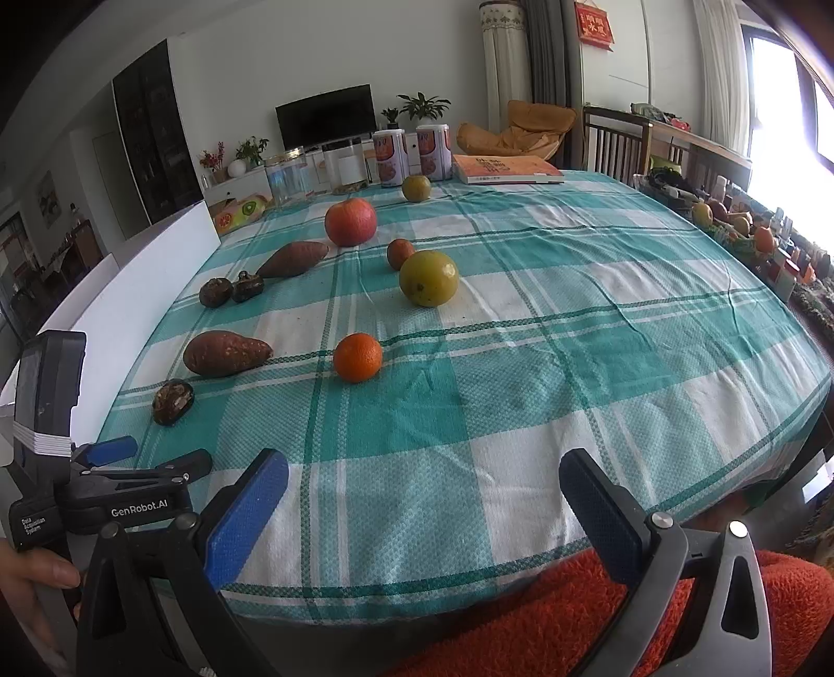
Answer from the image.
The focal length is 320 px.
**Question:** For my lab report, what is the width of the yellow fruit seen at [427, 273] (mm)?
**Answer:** Just about 49 mm.

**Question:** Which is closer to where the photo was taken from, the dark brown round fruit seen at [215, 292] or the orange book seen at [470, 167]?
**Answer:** the dark brown round fruit

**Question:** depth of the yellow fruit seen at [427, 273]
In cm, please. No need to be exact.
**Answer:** About 25 cm.

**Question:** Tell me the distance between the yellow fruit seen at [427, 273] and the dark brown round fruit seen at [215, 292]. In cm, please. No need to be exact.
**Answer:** It comes to 26 cm.

